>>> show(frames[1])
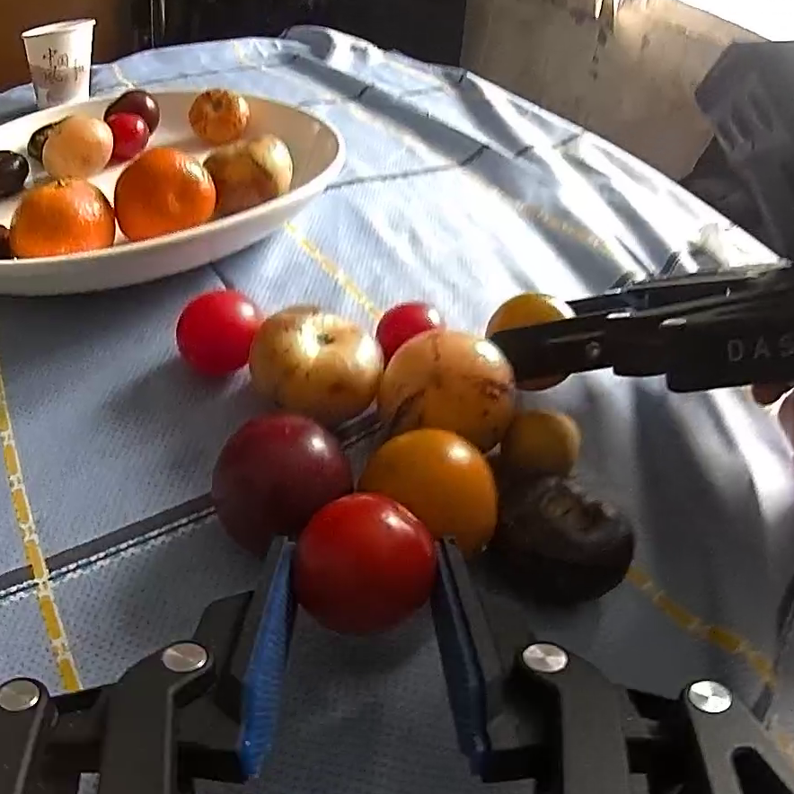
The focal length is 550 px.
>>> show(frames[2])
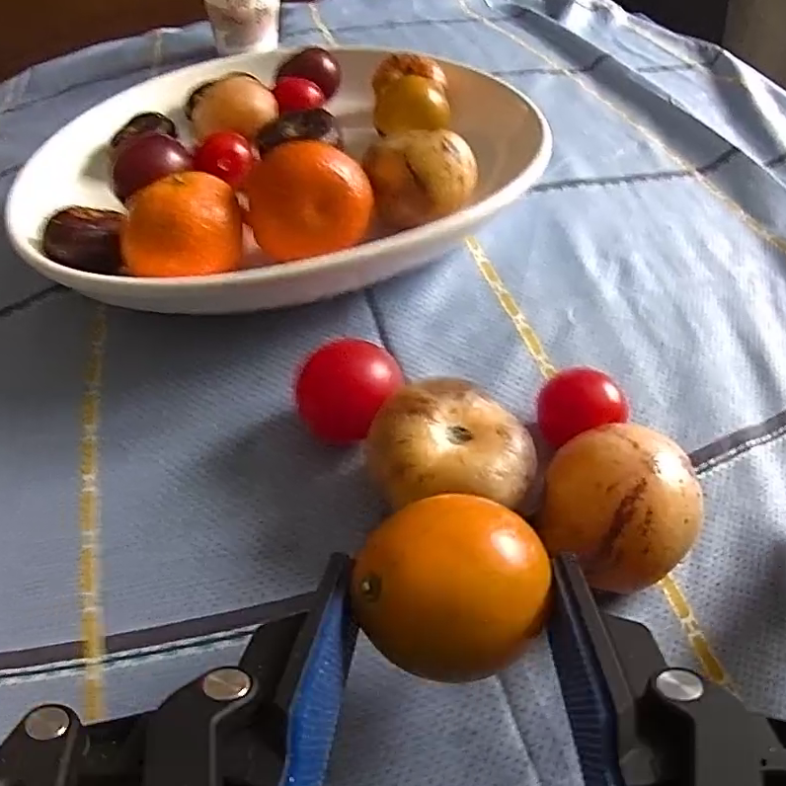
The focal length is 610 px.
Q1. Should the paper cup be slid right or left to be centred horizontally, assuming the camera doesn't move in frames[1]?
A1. Right

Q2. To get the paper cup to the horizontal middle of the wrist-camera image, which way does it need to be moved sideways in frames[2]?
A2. Right

